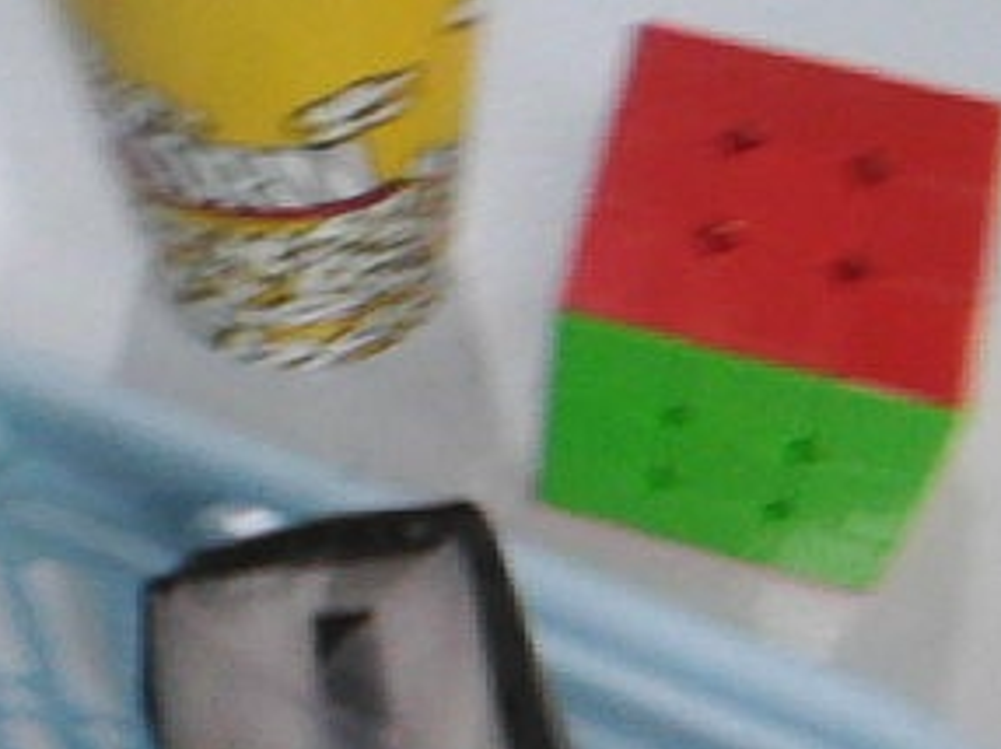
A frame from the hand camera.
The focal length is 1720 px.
Input: To tow the coloured cube at (789,232) farther from the popcorn cup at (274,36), which way should the robot drag it, right or left?
Output: right
Input: In the picture, if the coloured cube at (789,232) slid a little to the right, would the sideways gap between the coloured cube at (789,232) and the popcorn cup widen?
Output: yes
Input: In top-left-origin pixel coordinates, is the y of the coloured cube at (789,232) minus the y of the popcorn cup positive or negative?
Output: positive
